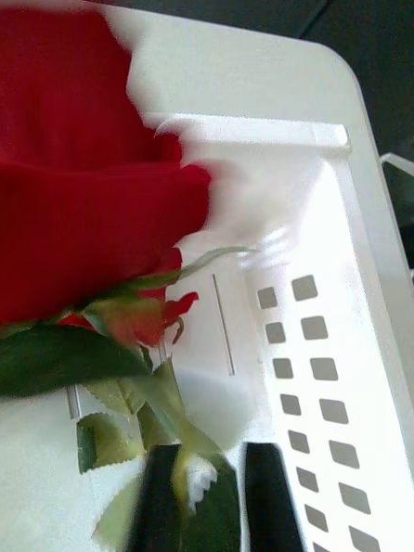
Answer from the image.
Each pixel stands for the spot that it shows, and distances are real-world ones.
Question: what is distance between pixel 248,206 and pixel 75,529
Use a full sentence.
Answer: The direct distance between pixel 248,206 and pixel 75,529 works out to 8.5 in.

Question: Checking: how far is pixel 60,527 from my camera right now? Use a full sentence.
Answer: From the viewpoint of this photo, pixel 60,527 is 8.0 in away.

Question: How far from the camera would you say pixel 375,202 is? Tell me briefly.
Answer: Along the camera's viewing axis, pixel 375,202 is 14.5 in out.

Question: Distance of pixel 75,529 from the lens? Tell me briefly.
Answer: Along the camera's viewing axis, pixel 75,529 is 8.1 in out.

Question: Find the depth of pixel 352,75. Use a full sentence.
Answer: As far as I can tell, pixel 352,75 is 15.5 in from the camera.

Question: is the camera less than 13 in away from pixel 248,206
Answer: yes

Question: how far away is pixel 285,349 from the camera in this shot
Tell me briefly.
Answer: Pixel 285,349 is at a depth of 9.8 in.

Question: Pixel 97,500 — depth? Use a full sentence.
Answer: The distance between the camera and pixel 97,500 comes out to 8.4 in.

